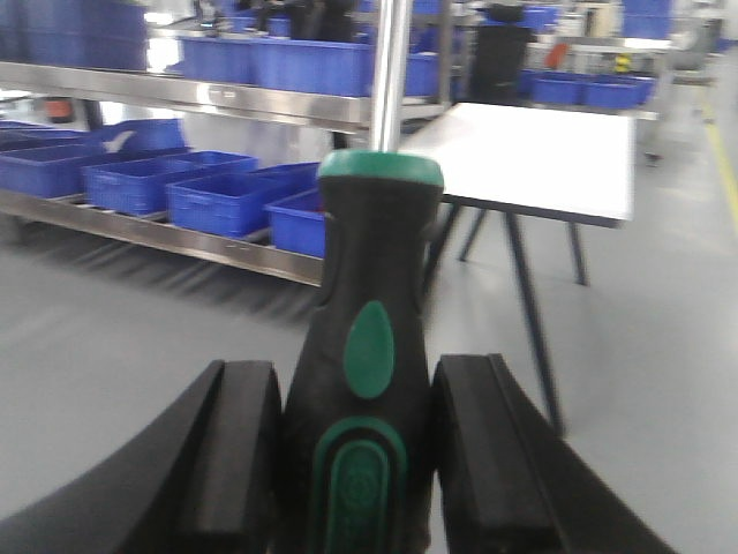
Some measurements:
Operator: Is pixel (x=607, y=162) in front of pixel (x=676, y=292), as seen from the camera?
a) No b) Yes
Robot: b
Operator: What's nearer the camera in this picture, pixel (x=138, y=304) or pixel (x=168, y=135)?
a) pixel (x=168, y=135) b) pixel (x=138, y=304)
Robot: b
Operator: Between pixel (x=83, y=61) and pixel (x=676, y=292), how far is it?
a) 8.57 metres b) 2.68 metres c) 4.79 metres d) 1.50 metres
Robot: b
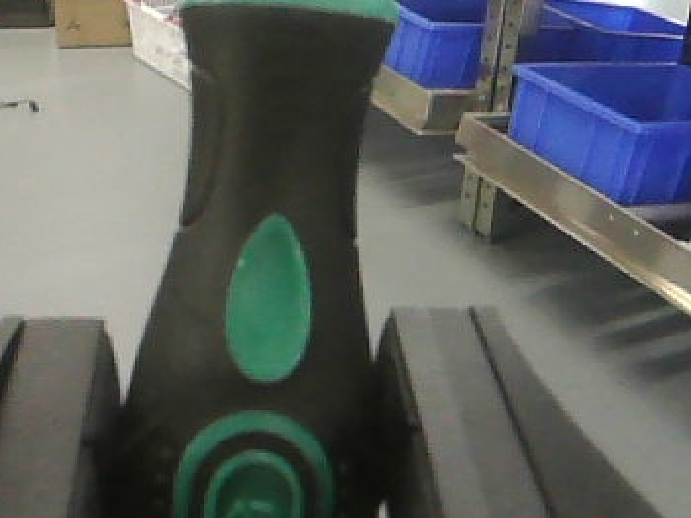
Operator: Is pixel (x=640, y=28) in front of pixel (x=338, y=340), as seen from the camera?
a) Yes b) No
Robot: b
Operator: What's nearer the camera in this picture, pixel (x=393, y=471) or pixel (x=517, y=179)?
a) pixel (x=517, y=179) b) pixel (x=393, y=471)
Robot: b
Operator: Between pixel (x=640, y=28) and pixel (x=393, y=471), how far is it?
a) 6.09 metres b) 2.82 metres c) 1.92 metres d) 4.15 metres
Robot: b
